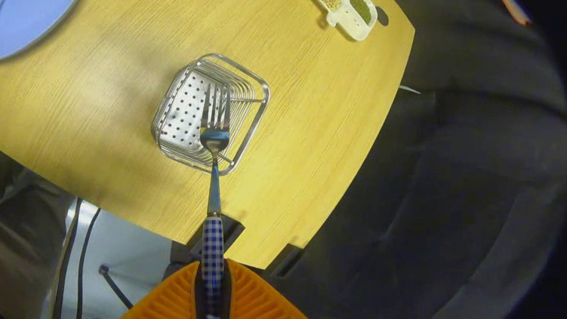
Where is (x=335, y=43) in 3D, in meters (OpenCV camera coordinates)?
(0.096, -0.209, 0.353)

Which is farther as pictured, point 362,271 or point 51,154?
point 362,271

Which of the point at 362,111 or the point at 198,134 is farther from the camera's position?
the point at 362,111

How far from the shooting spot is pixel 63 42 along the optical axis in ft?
0.527

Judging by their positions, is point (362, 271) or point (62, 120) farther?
point (362, 271)

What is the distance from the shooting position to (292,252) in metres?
0.380

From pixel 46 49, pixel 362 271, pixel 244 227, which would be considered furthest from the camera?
pixel 362 271

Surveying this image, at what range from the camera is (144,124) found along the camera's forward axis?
239 millimetres

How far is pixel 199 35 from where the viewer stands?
248mm

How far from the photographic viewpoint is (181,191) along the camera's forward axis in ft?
0.913

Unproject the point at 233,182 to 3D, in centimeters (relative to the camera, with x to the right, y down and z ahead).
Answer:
(-6.3, 3.4, 31.1)

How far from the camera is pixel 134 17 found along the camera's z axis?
0.201 metres

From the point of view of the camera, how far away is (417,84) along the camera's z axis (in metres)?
0.653

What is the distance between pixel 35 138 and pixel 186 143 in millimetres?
182

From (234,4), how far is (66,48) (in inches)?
8.53

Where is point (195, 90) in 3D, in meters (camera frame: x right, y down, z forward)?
(-0.095, -0.092, 0.257)

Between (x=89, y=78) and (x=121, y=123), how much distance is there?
7.2 centimetres

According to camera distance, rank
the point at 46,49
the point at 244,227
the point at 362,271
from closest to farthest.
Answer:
the point at 46,49
the point at 244,227
the point at 362,271

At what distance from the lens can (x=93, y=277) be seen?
76.3 cm

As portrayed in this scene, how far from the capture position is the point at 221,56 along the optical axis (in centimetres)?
26.4

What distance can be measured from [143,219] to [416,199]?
1.933ft

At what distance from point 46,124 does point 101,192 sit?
11.5 cm

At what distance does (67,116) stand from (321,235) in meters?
0.616
